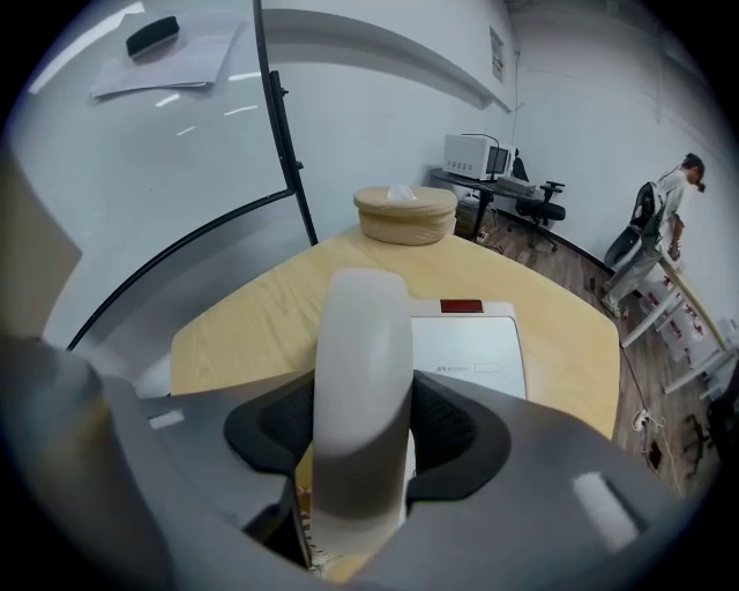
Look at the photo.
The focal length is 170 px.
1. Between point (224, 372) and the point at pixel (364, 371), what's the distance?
Just about 9.7 in.
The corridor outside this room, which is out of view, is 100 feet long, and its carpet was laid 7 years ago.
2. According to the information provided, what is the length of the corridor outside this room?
100 feet
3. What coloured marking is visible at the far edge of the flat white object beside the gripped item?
It bears a dark red rectangular marking.
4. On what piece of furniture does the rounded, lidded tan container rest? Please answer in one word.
Table
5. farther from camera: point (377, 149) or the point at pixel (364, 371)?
The more distant is point (377, 149).
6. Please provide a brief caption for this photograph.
Gripper holding a pale curved object indoors
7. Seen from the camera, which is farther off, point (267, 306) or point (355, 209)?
Point (355, 209) is further.
